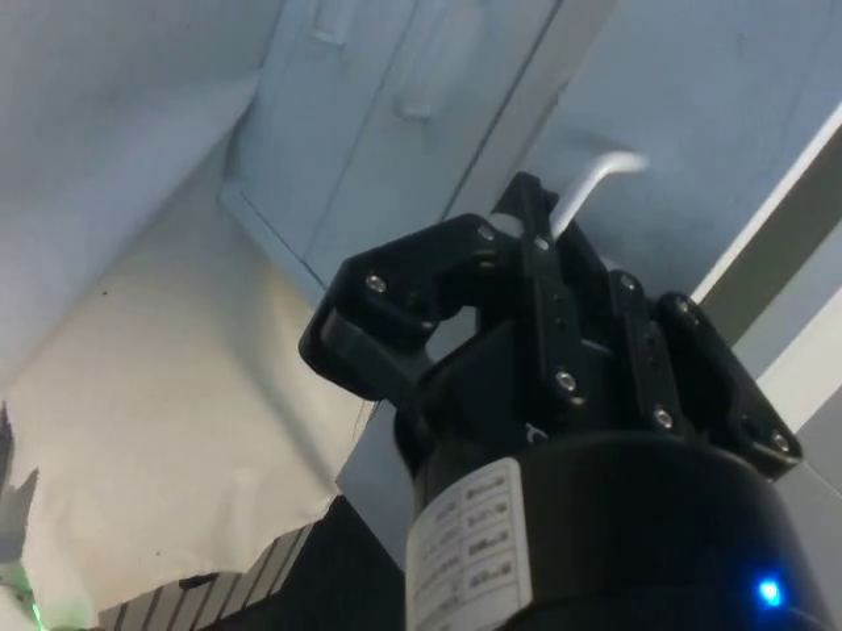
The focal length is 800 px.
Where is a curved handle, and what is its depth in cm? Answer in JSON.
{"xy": [442, 58], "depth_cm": 39.3}
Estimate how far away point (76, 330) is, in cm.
55.0
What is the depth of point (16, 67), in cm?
40.3
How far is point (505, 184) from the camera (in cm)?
38.0
